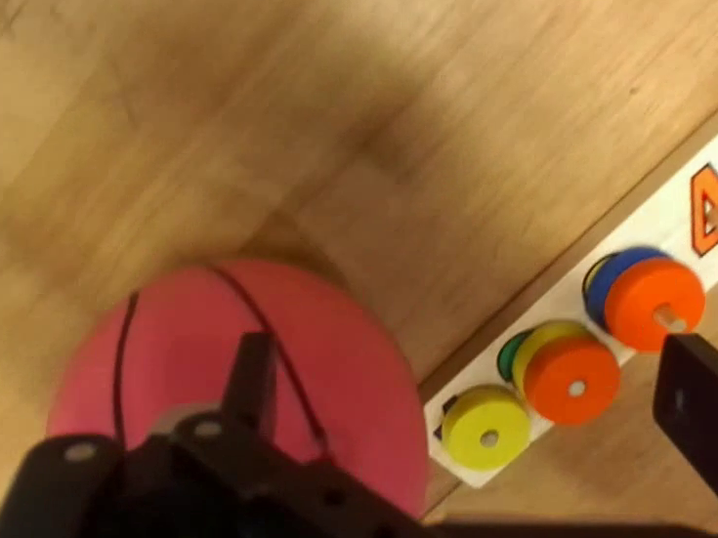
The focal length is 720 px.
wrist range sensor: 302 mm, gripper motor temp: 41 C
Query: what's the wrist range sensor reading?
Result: The wrist range sensor reads 302 mm.
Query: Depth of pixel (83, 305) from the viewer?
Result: 26.2 cm
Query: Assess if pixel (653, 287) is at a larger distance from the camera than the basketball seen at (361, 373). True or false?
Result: true
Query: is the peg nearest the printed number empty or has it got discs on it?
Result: has discs on it
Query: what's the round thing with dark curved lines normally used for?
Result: It's a ball, normally used for playing basketball.
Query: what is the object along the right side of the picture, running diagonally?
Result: It's a pale wooden toy board with colourful discs stacked on pegs.
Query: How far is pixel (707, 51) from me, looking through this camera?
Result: 26.6 cm
